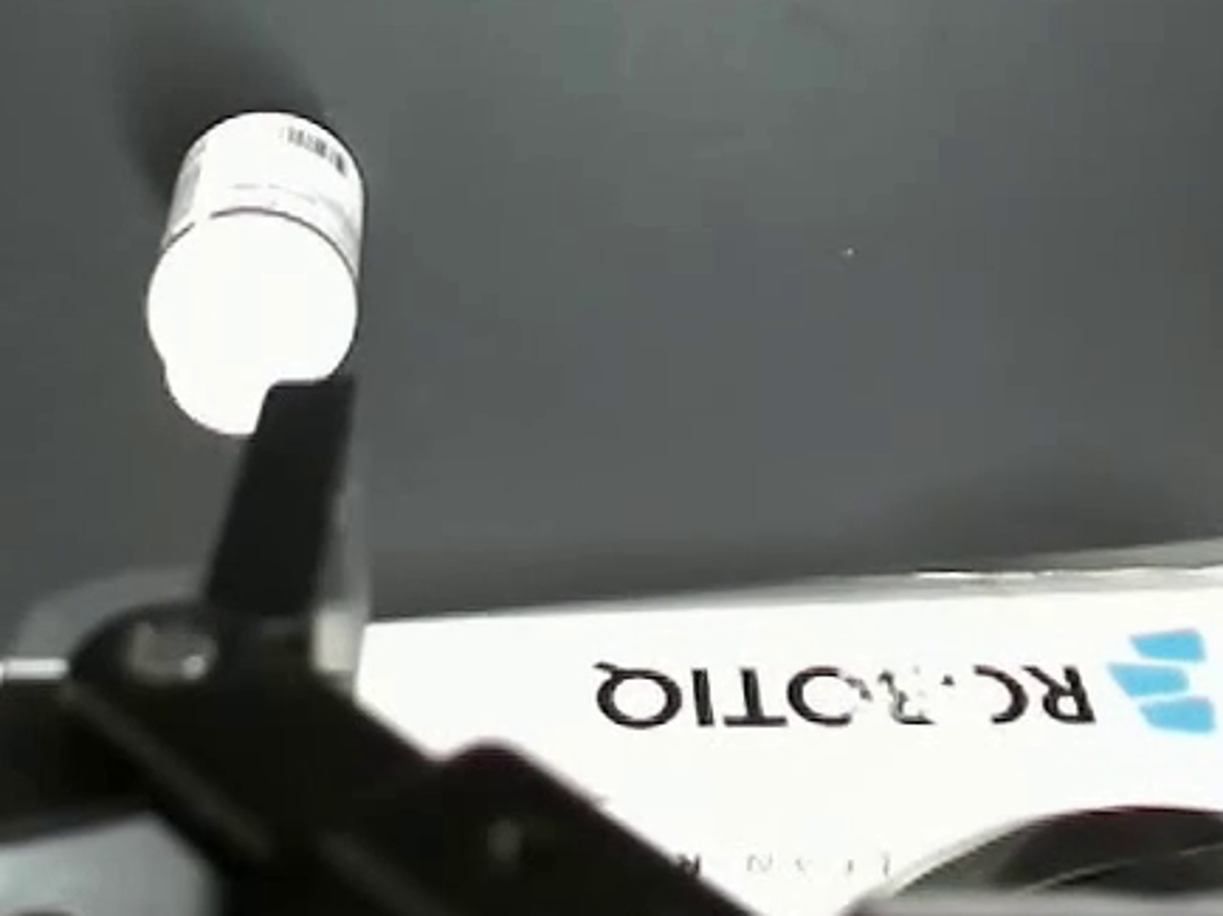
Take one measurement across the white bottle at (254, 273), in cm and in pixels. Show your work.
Actual size ≈ 5.3 cm
Endpoints: (155, 267), (355, 281)
Size in the image = √((355 − 155)² + (281 − 267)²) = 200 px
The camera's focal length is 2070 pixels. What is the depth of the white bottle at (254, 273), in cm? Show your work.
Distance = focal length × actual size / size in the image = 2070 × 5.3 / 200 = 54.9 cm
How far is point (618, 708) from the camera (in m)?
0.69
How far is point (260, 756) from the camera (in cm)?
10.6
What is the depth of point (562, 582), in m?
0.71
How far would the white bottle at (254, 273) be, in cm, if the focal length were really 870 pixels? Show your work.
Distance = focal length × actual size / size in the image = 870 × 5.3 / 200 = 23.1 cm
